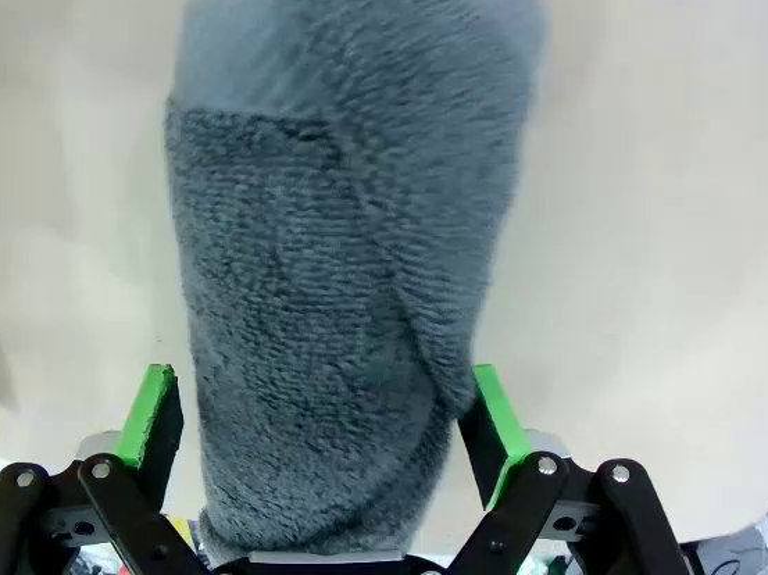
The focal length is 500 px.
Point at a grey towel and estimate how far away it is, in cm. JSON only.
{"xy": [350, 96], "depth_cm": 9.1}
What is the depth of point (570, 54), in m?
0.123
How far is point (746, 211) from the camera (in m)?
0.133
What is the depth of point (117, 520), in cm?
7.5
